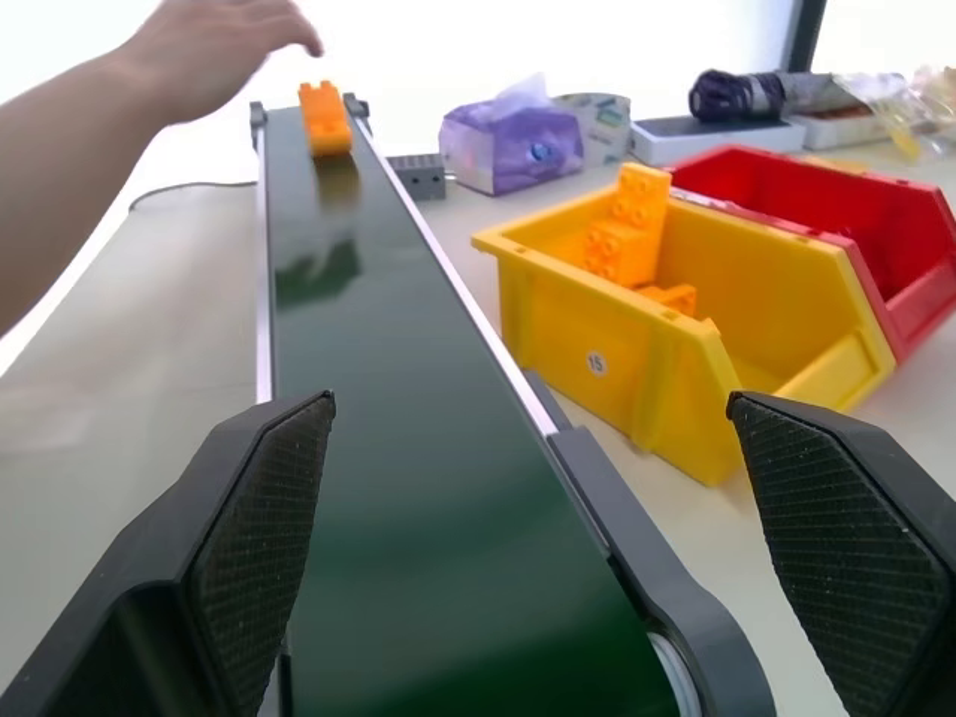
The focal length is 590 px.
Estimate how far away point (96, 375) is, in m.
0.351
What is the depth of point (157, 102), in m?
0.326
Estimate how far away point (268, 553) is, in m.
0.075
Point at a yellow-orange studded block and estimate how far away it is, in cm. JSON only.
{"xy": [323, 108], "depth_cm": 47.9}
